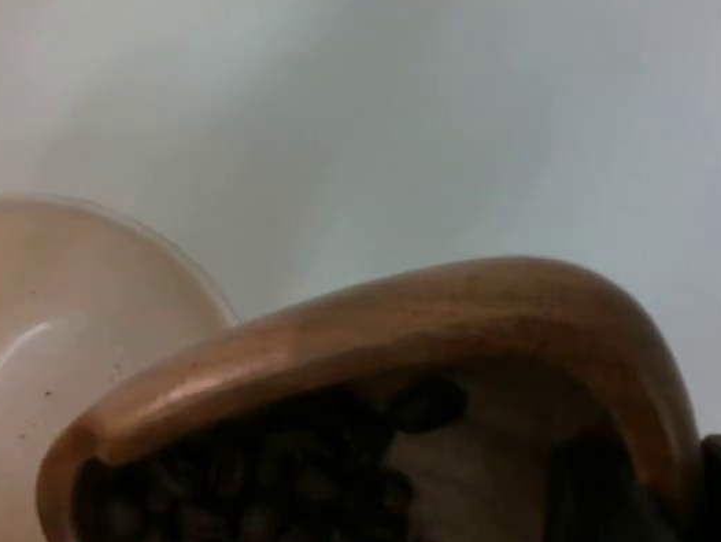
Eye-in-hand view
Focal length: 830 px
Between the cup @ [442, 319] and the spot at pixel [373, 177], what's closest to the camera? the cup @ [442, 319]
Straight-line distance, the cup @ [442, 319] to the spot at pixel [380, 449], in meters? about 0.036 m
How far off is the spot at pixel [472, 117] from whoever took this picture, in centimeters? about 39.1 cm
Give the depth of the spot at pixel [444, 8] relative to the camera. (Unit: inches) about 15.4 in
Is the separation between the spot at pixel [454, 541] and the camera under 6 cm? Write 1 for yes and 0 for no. 0
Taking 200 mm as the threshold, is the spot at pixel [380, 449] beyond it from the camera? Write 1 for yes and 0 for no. 0
